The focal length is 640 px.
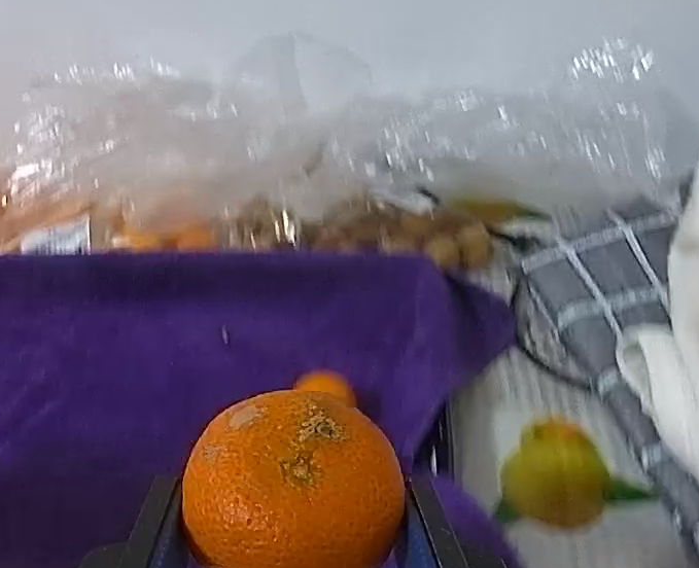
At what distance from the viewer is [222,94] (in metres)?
0.370

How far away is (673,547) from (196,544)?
0.227 m

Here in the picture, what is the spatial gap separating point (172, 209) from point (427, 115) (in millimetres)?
168

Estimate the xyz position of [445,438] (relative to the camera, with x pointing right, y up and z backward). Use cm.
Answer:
(4.0, -6.3, -25.4)

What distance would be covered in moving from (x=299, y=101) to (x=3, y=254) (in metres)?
0.210

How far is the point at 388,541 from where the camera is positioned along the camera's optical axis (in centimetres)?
10.3

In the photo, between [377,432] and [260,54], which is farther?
[260,54]

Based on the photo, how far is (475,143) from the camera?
321mm

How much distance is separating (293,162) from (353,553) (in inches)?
11.84

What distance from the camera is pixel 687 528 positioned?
0.728ft

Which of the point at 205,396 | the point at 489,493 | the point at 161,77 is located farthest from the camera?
the point at 161,77

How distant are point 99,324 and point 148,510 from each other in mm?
280

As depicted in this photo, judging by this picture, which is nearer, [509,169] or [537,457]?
[537,457]

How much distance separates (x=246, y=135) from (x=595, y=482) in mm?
275

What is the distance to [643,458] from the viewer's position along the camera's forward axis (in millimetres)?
247

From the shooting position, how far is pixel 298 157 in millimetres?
372

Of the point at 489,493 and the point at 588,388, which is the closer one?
the point at 489,493

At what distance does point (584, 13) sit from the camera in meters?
0.383

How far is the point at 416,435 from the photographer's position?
258 millimetres

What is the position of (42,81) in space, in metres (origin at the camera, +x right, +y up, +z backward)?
(-0.209, 0.145, -0.388)

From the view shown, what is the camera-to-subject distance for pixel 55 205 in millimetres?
377

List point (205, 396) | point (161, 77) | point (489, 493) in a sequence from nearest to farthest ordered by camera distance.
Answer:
point (489, 493)
point (205, 396)
point (161, 77)

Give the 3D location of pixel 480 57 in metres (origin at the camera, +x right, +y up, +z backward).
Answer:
(0.091, 0.155, -0.407)
